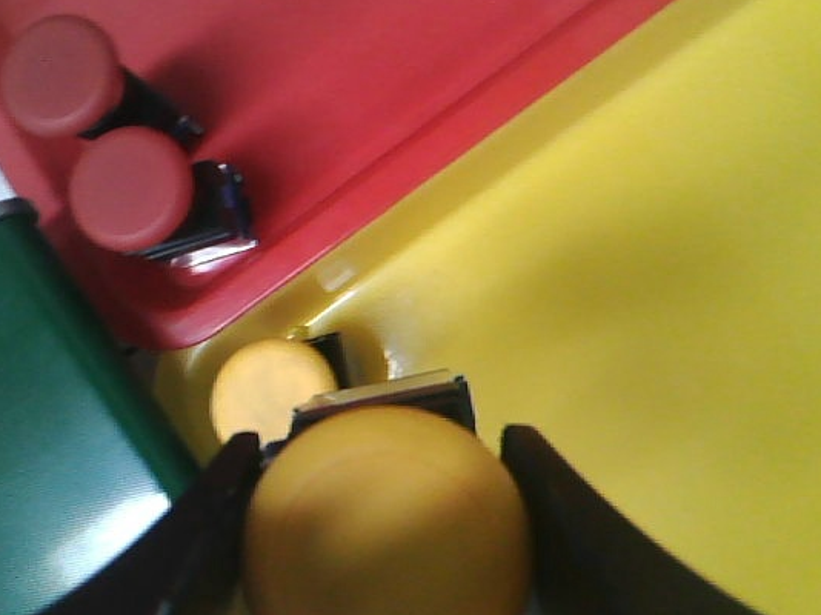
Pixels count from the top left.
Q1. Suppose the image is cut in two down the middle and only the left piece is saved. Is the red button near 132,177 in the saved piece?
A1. yes

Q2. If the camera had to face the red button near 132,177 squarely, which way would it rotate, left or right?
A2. left

